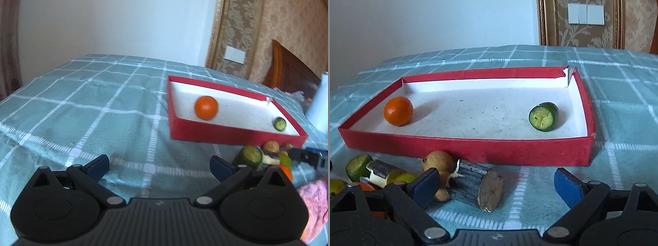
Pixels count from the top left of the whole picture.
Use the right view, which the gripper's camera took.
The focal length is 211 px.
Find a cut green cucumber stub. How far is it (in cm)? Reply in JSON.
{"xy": [543, 116], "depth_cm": 22.8}
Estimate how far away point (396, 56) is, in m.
0.908
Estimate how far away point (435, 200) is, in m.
0.167
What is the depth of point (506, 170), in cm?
19.4
